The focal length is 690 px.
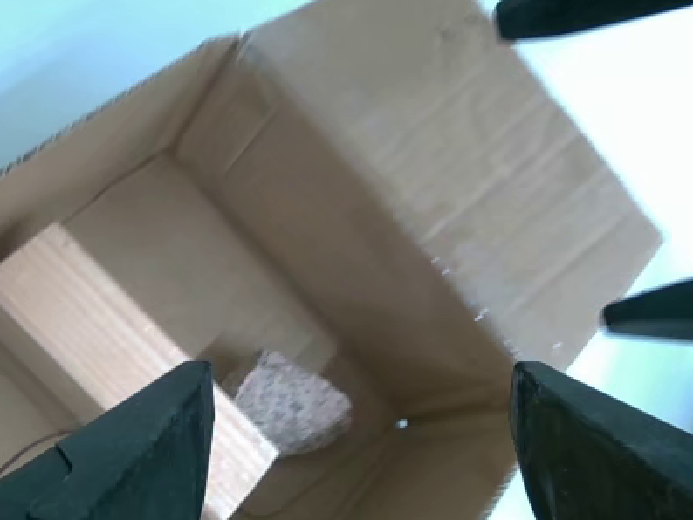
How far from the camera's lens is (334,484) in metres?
0.338

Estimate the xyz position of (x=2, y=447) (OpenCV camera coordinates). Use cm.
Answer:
(-14.2, 7.7, 27.0)

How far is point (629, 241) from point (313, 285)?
146mm

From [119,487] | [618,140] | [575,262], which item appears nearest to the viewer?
[119,487]

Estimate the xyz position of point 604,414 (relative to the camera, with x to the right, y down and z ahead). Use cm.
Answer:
(3.1, 1.9, 8.6)

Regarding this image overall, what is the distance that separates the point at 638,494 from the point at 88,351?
208mm

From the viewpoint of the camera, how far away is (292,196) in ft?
1.016

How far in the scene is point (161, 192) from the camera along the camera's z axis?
34.0cm

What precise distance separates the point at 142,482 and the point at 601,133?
0.539 meters

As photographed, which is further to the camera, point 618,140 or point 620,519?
point 618,140

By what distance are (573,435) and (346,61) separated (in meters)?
0.210

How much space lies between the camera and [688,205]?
57.8 cm

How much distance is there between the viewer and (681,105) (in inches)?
24.26

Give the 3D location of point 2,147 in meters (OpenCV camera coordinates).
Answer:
(-0.162, -0.053, 0.311)

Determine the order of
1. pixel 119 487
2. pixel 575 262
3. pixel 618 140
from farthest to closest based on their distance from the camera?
pixel 618 140 > pixel 575 262 > pixel 119 487

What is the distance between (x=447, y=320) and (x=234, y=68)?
0.449 ft

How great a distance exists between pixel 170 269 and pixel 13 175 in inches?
4.83

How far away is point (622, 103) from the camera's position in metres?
0.574

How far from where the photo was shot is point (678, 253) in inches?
21.66

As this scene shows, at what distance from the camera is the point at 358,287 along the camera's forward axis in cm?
32.3

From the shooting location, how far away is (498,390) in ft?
1.001

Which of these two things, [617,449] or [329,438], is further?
[329,438]

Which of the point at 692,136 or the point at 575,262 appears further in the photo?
the point at 692,136
